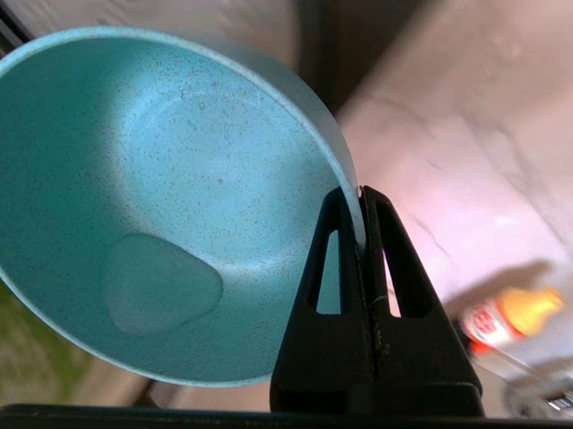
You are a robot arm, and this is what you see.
Find the distance between the blue bowl seen at column 132, row 196 and the orange-capped bottle seen at column 508, row 319.
45.1 centimeters
Find the distance between the spot at pixel column 384, row 151 and the spot at pixel column 243, row 305.
29.1 centimeters
Find the distance between the spot at pixel column 422, row 99 and the spot at pixel column 514, row 388.
57.9 centimeters
Find the distance between the spot at pixel column 237, row 301 and the spot at pixel column 256, row 320.
1.6 centimeters
